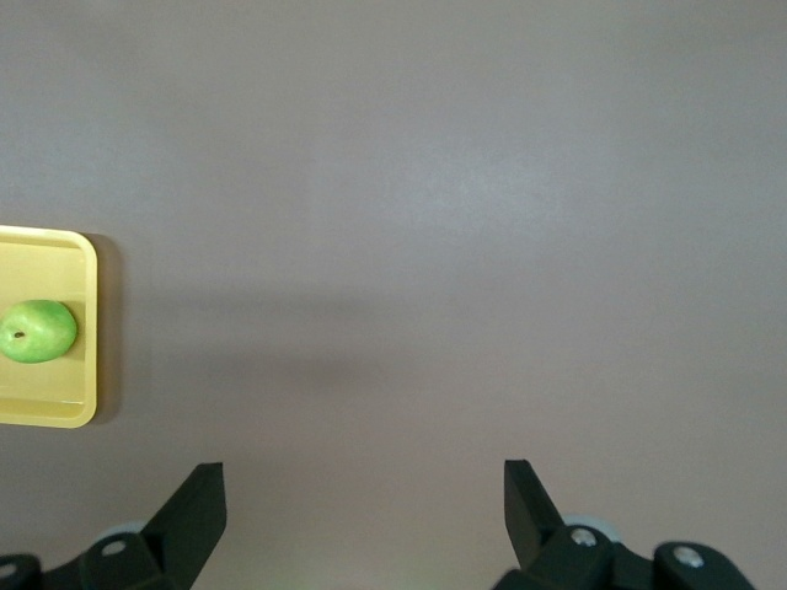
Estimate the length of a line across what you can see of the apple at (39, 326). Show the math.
True span ≈ 7.8 cm
Edges: (39, 300), (39, 363)
Span in pixels = 363 − 300 = 63 px
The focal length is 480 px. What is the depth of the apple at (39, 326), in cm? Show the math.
Distance from the camera = focal length × true span ÷ span in pixels = 480 × 7.8 ÷ 63 = 59.4 cm
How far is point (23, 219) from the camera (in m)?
0.626
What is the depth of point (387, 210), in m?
0.625
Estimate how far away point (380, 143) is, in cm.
61.4
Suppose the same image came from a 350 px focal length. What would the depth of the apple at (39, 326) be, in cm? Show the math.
Distance from the camera = focal length × true span ÷ span in pixels = 350 × 7.8 ÷ 63 = 43.3 cm
